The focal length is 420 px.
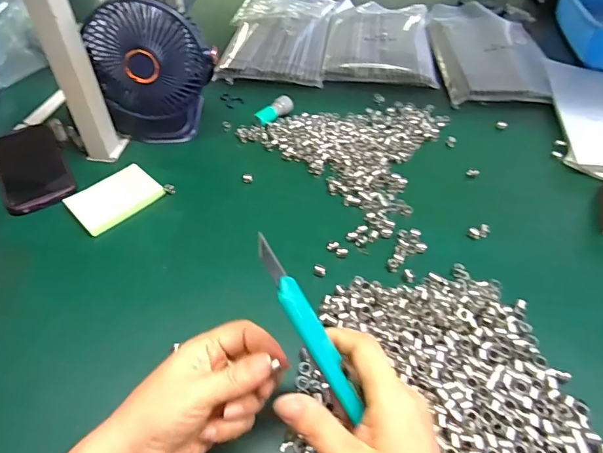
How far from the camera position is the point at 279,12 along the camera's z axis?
0.814m

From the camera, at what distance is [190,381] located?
10.05 inches

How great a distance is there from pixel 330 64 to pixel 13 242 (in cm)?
54.0

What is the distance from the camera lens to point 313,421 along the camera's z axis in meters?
0.234

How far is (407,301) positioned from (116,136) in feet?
1.396

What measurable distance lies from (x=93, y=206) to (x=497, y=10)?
2.883 feet

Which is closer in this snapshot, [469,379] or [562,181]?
[469,379]

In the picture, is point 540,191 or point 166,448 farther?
point 540,191

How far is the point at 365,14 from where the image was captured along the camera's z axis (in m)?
0.843

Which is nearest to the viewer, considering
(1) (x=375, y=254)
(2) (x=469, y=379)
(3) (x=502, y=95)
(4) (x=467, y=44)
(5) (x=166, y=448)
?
(5) (x=166, y=448)

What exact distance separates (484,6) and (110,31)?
0.751 metres

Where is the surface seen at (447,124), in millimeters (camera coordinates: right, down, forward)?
(205, -145, 605)

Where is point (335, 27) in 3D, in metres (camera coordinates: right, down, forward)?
(0.065, -0.384, 0.797)

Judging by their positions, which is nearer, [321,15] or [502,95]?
[502,95]

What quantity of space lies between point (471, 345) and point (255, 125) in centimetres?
38.6

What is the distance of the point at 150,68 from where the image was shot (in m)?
0.476

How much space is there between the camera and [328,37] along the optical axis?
769 mm

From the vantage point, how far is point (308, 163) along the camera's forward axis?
1.771 ft

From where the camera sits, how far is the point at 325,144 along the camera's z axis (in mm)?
562

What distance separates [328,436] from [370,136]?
422mm

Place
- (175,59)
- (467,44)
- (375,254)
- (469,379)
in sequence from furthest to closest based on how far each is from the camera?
1. (467,44)
2. (175,59)
3. (375,254)
4. (469,379)

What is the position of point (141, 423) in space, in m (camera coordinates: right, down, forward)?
(-0.094, 0.114, 0.246)

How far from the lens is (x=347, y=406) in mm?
251
